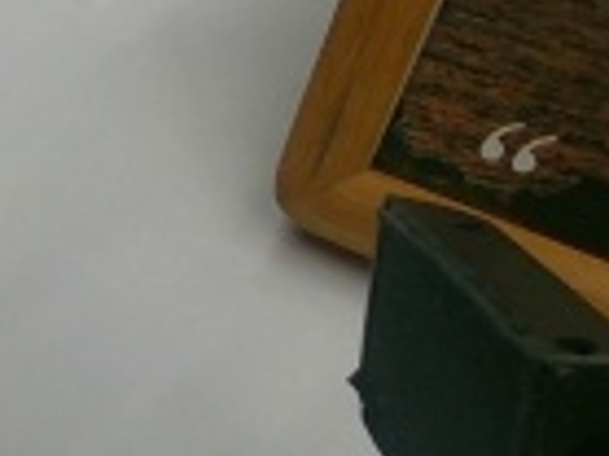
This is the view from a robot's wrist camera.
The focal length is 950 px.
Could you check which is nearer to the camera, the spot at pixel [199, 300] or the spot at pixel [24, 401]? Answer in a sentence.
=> Checking the spot at pixel [199, 300] against the spot at pixel [24, 401], the one with less depth is the spot at pixel [24, 401].
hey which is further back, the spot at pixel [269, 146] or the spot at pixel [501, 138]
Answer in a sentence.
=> Out of the spot at pixel [269, 146] and the spot at pixel [501, 138], the one further from the camera is the spot at pixel [269, 146].
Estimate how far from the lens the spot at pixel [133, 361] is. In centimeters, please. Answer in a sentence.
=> In camera coordinates, the spot at pixel [133, 361] has a depth of 16.2 centimetres.
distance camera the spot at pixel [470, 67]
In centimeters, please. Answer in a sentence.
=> Judging by eye, the spot at pixel [470, 67] is 17.2 centimetres from the camera.
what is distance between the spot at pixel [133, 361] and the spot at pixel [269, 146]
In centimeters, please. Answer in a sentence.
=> The spot at pixel [133, 361] and the spot at pixel [269, 146] are 6.4 centimetres apart.
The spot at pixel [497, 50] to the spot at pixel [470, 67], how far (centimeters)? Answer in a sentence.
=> The real-world distance between the spot at pixel [497, 50] and the spot at pixel [470, 67] is approximately 0.5 centimetres.
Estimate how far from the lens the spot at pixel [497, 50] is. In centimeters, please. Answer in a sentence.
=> The estimated depth of the spot at pixel [497, 50] from the camera is 17.1 centimetres.
